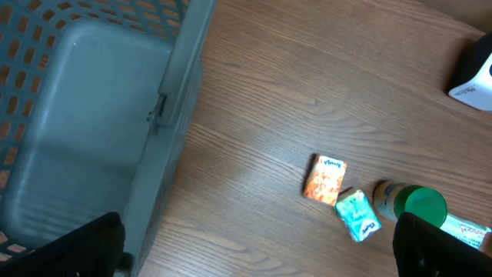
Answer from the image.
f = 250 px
How far off is the teal packet at pixel (354, 210) from the basket at pixel (101, 61) in inches? Roughly 18.8 in in a straight line.
please estimate depth for the teal packet at pixel (354, 210)
Measure in inches. 16.2 in, roughly.
How long is the teal packet at pixel (354, 210) please in inches? 3.1 in.
For a two-finger grasp, how wide is the teal packet at pixel (354, 210) in inches? 2.0 in, roughly.
I'd like the distance from the camera to the basket. Measure in inches. 15.6 in from the camera.
